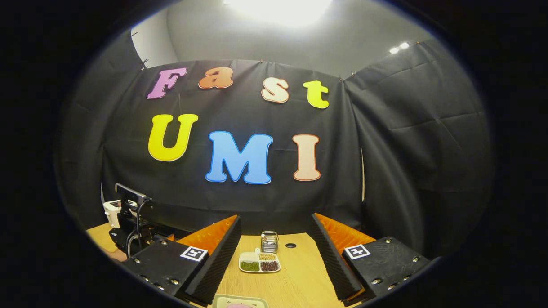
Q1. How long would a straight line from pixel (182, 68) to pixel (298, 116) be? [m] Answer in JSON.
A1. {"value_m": 0.969}

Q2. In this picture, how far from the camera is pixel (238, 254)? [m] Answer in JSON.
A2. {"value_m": 0.451}

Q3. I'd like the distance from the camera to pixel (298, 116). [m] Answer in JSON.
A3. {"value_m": 0.801}

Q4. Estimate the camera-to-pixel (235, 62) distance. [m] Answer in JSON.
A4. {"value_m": 0.822}

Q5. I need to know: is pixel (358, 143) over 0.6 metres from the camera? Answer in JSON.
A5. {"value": true}

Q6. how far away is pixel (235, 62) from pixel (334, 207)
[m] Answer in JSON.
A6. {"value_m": 1.281}

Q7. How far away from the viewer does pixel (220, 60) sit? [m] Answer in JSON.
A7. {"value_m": 0.804}

